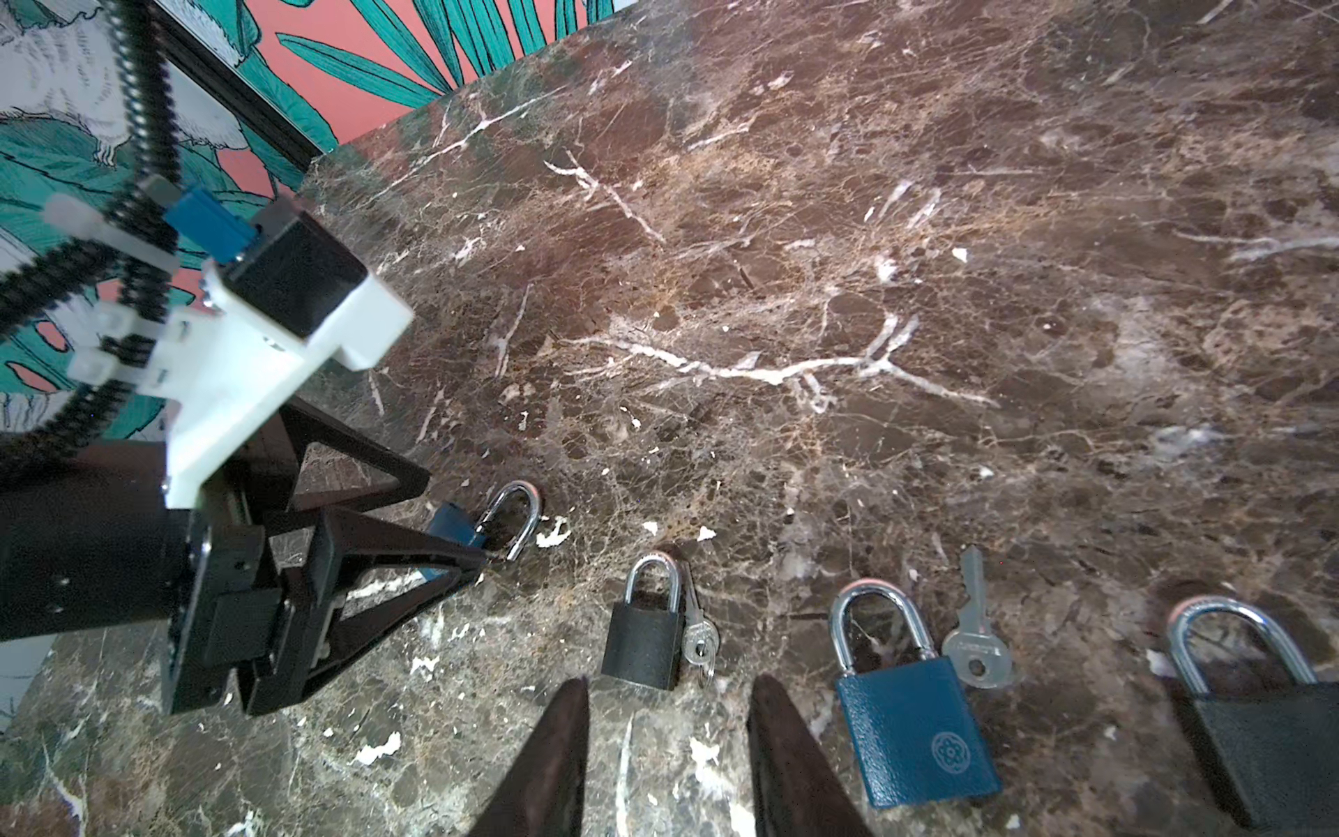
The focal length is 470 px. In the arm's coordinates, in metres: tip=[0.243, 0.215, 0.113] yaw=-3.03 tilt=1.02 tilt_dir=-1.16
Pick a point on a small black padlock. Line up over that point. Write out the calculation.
Small black padlock: pixel (641, 642)
Where the gripper would land: (776, 701)
Gap right in the image ≈ -0.050 m
Gap up in the image ≈ 0.020 m
Image right, in the arm's axes = (cos(yaw), sin(yaw)) = (cos(-3.03), sin(-3.03)) = (-0.994, -0.111)
Image up, in the arm's axes = (-sin(yaw), cos(yaw)) = (0.111, -0.994)
Move = gap right × image right + gap up × image up = -0.050 × (-0.994, -0.111) + 0.020 × (0.111, -0.994) = (0.052, -0.014) m
New position = tip + move = (0.243, 0.215) + (0.052, -0.014) = (0.295, 0.201) m
Length of the move = √(0.052² + (-0.014)²) = 0.054 m
Already lined up (within 0.02 m)? 0.054 ≥ 0.02, so no
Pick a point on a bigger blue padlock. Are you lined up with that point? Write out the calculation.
Bigger blue padlock: pixel (916, 732)
Where the gripper would land: (776, 701)
Gap right in the image ≈ 0.046 m
Gap up in the image ≈ -0.008 m
Image right, in the arm's axes = (cos(yaw), sin(yaw)) = (cos(-3.03), sin(-3.03)) = (-0.994, -0.111)
Image up, in the arm's axes = (-sin(yaw), cos(yaw)) = (0.111, -0.994)
Move = gap right × image right + gap up × image up = 0.046 × (-0.994, -0.111) + (-0.008) × (0.111, -0.994) = (-0.047, 0.003) m
New position = tip + move = (0.243, 0.215) + (-0.047, 0.003) = (0.196, 0.218) m
Length of the move = √((-0.047)² + 0.003²) = 0.047 m
Lined up (within 0.02 m)? 0.047 ≥ 0.02, so no
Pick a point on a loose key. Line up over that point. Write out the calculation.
Loose key: pixel (976, 644)
Where the gripper would land: (776, 701)
Gap right in the image ≈ 0.069 m
Gap up in the image ≈ 0.015 m
Image right, in the arm's axes = (cos(yaw), sin(yaw)) = (cos(-3.03), sin(-3.03)) = (-0.994, -0.111)
Image up, in the arm's axes = (-sin(yaw), cos(yaw)) = (0.111, -0.994)
Move = gap right × image right + gap up × image up = 0.069 × (-0.994, -0.111) + 0.015 × (0.111, -0.994) = (-0.067, -0.023) m
New position = tip + move = (0.243, 0.215) + (-0.067, -0.023) = (0.176, 0.192) m
Length of the move = √((-0.067)² + (-0.023)²) = 0.071 m
Already lined up (within 0.02 m)? 0.071 ≥ 0.02, so no
